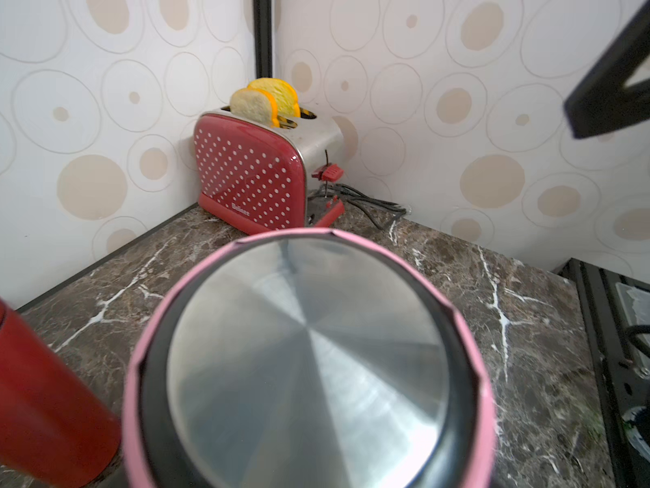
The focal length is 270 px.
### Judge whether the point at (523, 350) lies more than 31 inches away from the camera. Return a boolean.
False

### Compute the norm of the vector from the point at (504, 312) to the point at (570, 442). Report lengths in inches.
~6.5 inches

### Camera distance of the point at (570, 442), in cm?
~33.4 centimetres

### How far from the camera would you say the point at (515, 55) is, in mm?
~468 millimetres

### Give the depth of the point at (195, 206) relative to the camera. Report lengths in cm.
~58.0 centimetres

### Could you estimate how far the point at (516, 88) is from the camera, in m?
~0.487 metres

